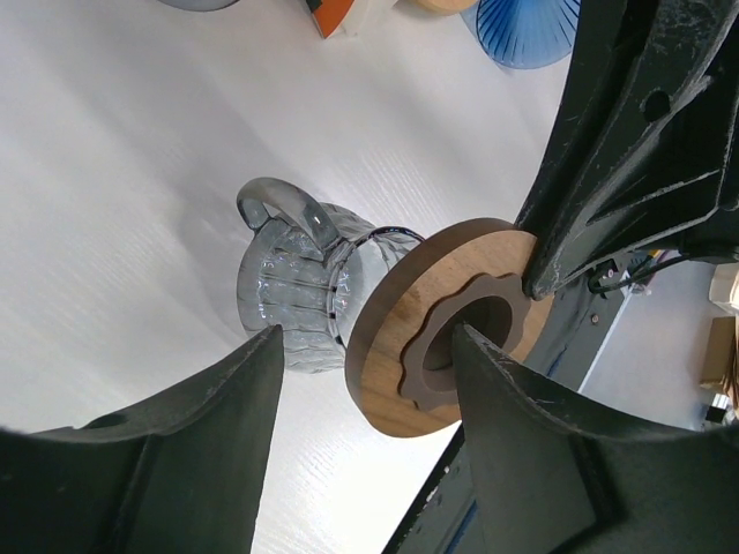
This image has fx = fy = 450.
- I need the depth offset of the spot at pixel (386, 77) relative to the spot at pixel (698, 119), please.
- approx. 178 millimeters
- Next: the spot at pixel (567, 411) or the spot at pixel (632, 75), which is closer to the camera?
- the spot at pixel (567, 411)
- Work out how far the spot at pixel (641, 412) is from the spot at pixel (649, 121).
- approx. 608 millimeters
